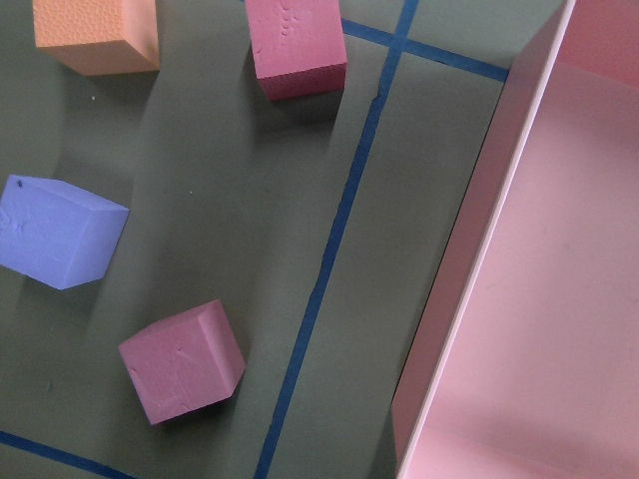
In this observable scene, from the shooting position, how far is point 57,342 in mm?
372

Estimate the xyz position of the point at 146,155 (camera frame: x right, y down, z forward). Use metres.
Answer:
(-0.137, -0.065, 0.362)

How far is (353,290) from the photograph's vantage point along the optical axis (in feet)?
1.192

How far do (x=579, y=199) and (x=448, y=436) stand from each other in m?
0.211

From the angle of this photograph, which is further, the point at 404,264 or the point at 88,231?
the point at 404,264

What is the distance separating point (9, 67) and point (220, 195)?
19.4 centimetres

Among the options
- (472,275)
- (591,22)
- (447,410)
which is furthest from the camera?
(447,410)

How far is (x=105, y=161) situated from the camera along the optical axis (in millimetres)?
363

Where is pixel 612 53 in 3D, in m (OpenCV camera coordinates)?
(0.204, -0.129, 0.321)

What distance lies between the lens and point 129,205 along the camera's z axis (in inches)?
14.36

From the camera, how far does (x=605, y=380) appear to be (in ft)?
1.183

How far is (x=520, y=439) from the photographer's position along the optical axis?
0.365 m

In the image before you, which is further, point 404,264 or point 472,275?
point 404,264

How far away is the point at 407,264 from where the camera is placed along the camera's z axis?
0.361 metres

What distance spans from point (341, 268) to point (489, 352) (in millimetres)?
133

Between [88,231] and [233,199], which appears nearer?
[88,231]

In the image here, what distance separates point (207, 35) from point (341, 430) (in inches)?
12.92

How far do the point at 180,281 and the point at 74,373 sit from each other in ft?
0.380

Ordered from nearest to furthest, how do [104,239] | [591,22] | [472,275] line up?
[472,275], [591,22], [104,239]

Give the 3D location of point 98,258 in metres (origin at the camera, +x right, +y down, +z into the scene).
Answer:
(-0.167, 0.016, 0.346)

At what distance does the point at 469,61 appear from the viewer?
13.85 inches

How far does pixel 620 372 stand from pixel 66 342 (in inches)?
17.34

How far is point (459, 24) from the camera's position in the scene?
0.350 metres
